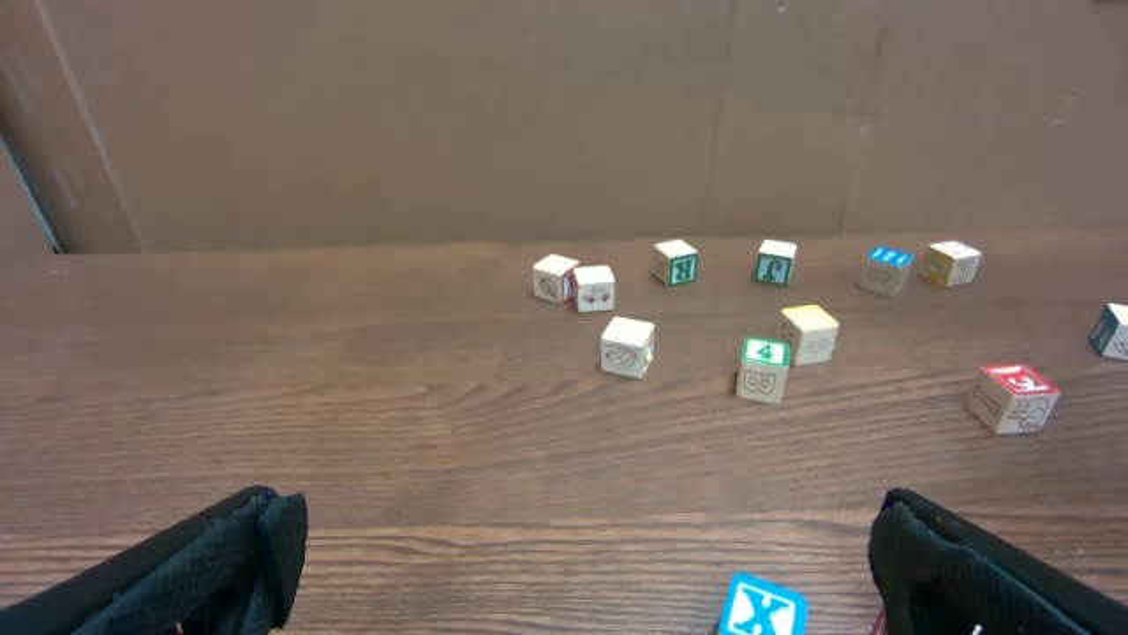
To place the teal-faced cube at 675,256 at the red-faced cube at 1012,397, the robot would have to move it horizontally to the right in the image.
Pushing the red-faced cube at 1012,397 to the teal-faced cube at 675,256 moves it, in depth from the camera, farther
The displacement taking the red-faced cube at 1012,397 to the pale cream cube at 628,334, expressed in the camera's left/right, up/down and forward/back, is 219 millimetres to the left, 36 millimetres up and 63 millimetres forward.
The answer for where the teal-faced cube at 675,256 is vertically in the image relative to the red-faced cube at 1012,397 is up.
